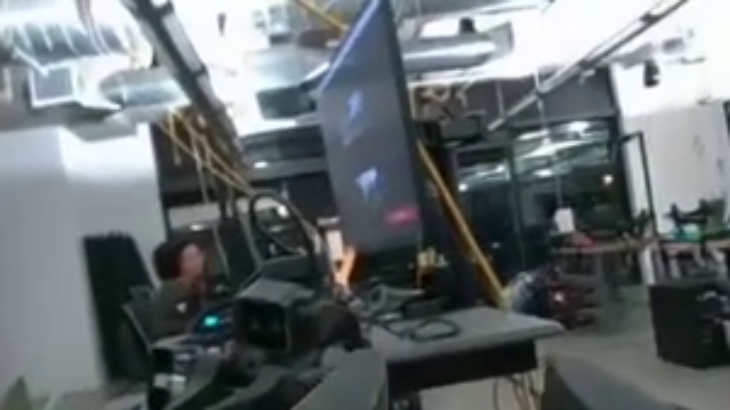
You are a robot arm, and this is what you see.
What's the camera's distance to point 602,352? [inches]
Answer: 213.8 in
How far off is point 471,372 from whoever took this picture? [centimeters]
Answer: 113.7 cm
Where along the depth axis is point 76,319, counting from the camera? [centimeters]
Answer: 510.5 cm
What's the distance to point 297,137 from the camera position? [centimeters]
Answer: 525.3 cm
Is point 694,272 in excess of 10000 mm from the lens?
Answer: no
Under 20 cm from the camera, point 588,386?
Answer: yes
